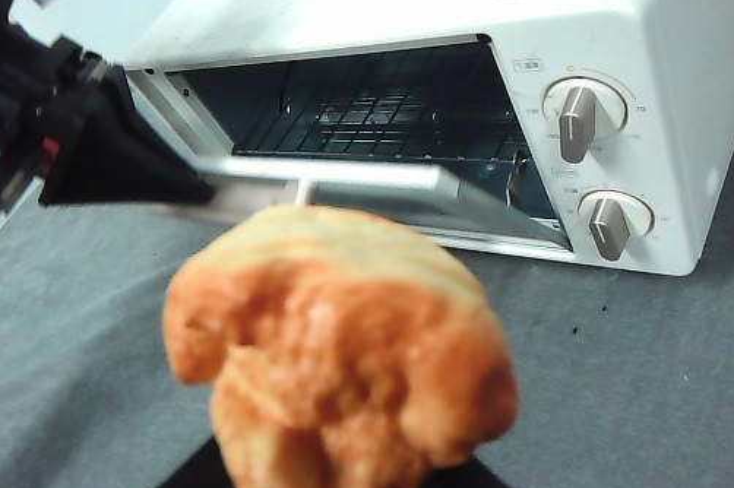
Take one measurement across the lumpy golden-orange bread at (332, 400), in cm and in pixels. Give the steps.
Real size ≈ 4.0 cm
Edge pixels: (222, 458), (494, 316)
Size in pixels = √((494 − 222)² + (458 − 316)²) = 307 px
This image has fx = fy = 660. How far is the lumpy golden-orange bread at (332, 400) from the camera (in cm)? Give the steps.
Distance from the camera = focal length × real size / size in pixels = 660 × 4.0 / 307 = 8.6 cm
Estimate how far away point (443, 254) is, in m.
0.100
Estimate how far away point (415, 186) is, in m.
0.346
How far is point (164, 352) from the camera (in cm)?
56.8
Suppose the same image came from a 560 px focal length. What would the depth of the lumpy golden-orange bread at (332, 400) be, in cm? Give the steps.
Distance from the camera = focal length × real size / size in pixels = 560 × 4.0 / 307 = 7.3 cm
